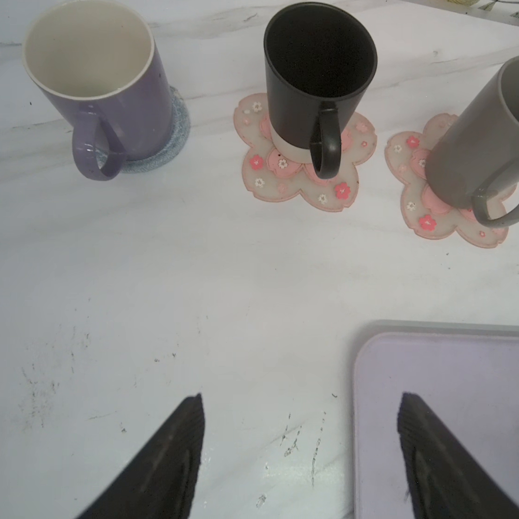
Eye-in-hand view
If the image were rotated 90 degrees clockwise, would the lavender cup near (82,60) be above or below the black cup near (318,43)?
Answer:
above
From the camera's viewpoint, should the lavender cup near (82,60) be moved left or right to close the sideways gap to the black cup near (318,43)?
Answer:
right
